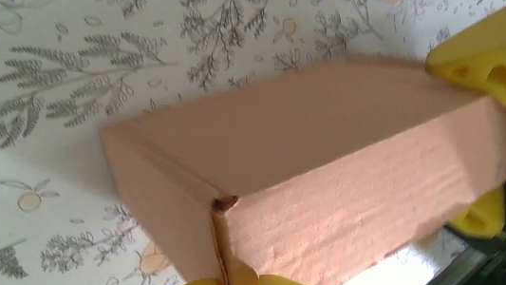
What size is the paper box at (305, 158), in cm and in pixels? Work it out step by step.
Actual size ≈ 13.1 cm
Edges: (159, 244), (442, 80)
Size in the image = √((442 − 159)² + (244 − 80)²) = 327 px
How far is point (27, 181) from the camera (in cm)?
15.4
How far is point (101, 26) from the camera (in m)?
0.161
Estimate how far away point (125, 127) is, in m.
0.161
